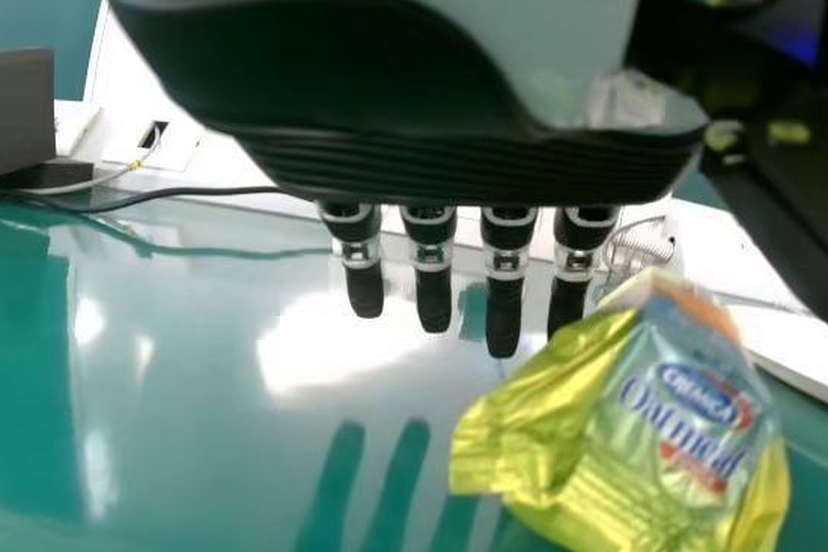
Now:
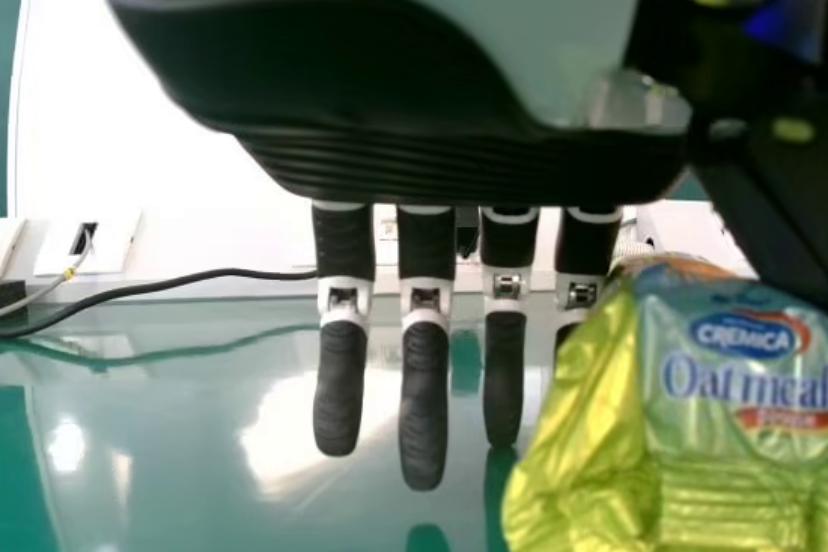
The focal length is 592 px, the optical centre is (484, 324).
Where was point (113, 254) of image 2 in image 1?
[178, 155]
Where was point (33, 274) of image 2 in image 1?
[101, 159]
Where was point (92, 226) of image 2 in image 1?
[163, 124]
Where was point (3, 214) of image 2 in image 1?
[79, 98]
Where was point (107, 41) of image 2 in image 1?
out of view
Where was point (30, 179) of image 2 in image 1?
[112, 71]
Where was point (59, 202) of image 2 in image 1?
[135, 97]
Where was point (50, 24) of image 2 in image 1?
out of view
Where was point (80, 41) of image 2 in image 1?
out of view
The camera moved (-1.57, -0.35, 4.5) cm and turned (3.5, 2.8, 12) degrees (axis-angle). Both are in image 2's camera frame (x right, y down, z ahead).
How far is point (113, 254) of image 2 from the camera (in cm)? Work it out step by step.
Match in image 1: (178, 155)
Lens distortion: too large to triangulate
Estimated depth ≈ 51.6 cm
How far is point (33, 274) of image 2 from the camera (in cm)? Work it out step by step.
Match in image 1: (101, 159)
Lens distortion: too large to triangulate
Estimated depth ≈ 50.0 cm
